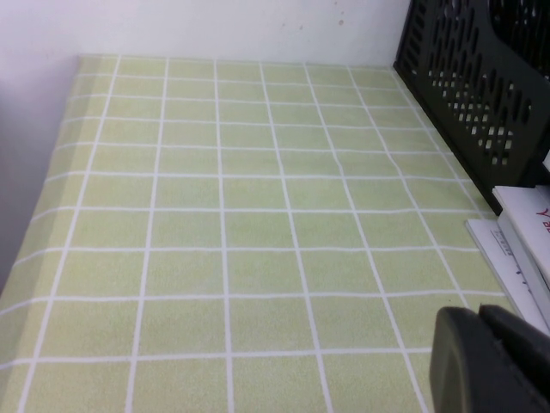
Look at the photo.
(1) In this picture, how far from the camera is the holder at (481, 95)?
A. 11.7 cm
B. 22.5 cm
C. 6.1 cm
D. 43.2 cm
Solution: D.
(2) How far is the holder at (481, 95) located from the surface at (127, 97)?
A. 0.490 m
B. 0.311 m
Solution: B.
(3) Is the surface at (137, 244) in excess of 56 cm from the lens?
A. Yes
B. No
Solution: B.
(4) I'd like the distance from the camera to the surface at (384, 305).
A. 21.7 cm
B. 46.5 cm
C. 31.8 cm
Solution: C.
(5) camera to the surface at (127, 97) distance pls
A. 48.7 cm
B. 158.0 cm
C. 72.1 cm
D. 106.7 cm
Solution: A.
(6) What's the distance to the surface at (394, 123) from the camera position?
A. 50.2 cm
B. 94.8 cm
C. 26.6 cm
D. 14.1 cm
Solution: A.
